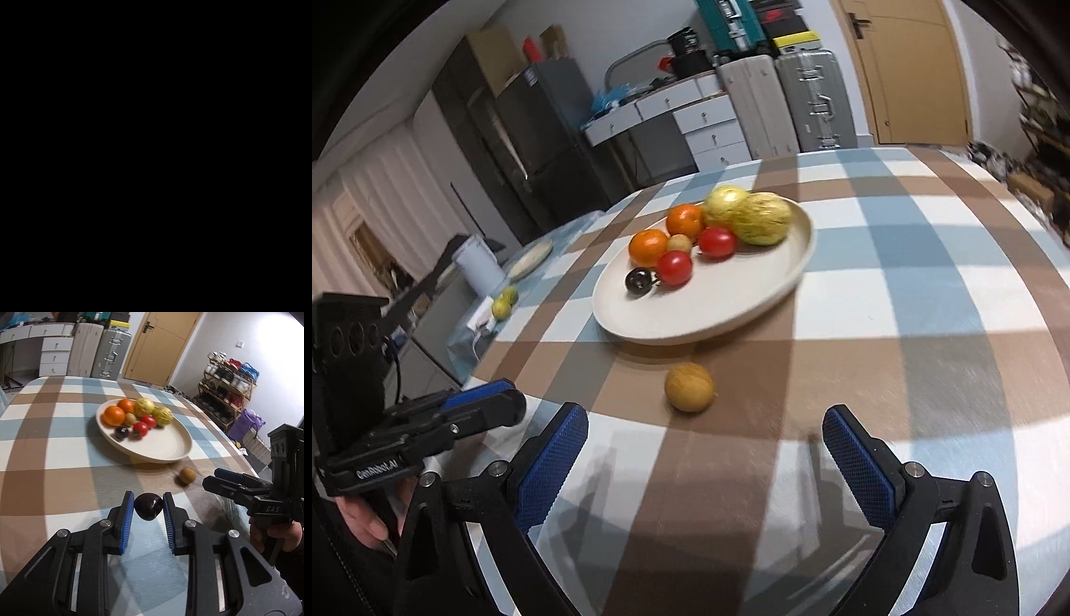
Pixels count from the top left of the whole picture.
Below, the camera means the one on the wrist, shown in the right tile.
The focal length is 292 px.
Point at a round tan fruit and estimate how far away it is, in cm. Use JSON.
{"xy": [690, 386], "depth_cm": 15.6}
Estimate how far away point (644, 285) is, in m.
0.258
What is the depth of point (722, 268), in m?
0.252
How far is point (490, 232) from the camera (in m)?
2.683
